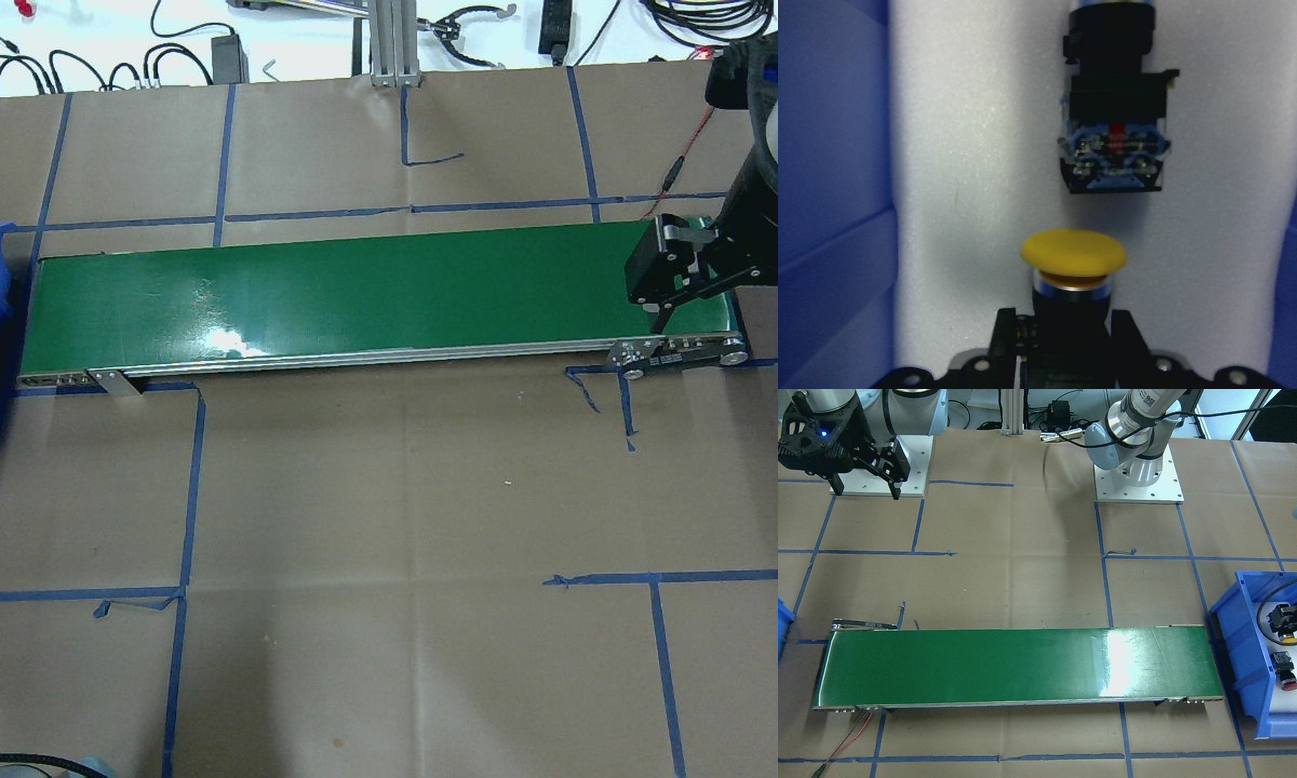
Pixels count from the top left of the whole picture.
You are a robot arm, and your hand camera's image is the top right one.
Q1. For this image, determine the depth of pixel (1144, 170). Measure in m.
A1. 0.129 meters.

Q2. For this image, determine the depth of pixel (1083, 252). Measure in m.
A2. 0.133 meters.

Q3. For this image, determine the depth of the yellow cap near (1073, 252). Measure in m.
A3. 0.134 meters.

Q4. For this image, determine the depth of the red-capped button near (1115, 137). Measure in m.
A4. 0.126 meters.

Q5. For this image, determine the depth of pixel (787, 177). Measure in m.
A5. 0.096 meters.

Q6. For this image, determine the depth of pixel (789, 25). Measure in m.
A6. 0.092 meters.

